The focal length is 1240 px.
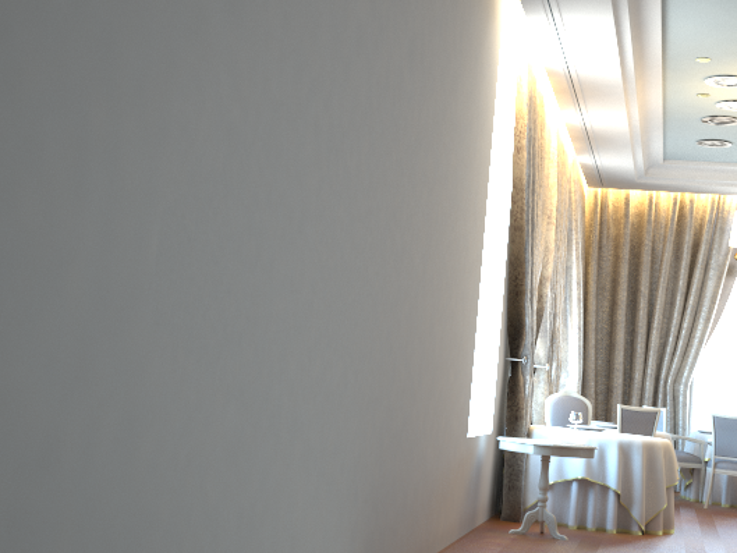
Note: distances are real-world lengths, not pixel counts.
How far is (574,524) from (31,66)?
888cm

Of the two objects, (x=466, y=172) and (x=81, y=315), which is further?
(x=466, y=172)

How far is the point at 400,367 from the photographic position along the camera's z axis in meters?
7.02

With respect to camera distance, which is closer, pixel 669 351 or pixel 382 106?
pixel 382 106

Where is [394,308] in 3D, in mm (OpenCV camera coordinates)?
(146, 174, 6769)

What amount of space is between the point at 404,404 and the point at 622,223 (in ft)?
34.7

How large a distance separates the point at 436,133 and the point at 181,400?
401 cm

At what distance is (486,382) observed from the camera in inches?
432

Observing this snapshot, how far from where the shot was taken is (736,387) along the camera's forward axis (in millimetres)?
23155

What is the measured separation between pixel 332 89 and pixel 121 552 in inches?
94.5

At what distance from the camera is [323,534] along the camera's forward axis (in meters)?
5.67

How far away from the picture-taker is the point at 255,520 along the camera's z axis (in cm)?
470

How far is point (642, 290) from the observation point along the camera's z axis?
16.9 meters

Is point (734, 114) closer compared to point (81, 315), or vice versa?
point (81, 315)

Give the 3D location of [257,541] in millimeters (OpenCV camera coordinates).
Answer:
(-422, 1003, 4731)

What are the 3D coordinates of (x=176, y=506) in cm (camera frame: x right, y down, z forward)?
(-60, 72, 392)

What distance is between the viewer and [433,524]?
843 cm

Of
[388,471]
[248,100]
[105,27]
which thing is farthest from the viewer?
[388,471]

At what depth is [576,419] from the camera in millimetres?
11804

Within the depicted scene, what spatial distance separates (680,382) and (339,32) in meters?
12.3

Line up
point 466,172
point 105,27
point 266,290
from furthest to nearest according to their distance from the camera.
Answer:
point 466,172 → point 266,290 → point 105,27

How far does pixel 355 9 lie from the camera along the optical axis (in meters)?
5.55

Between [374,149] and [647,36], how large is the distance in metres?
5.24
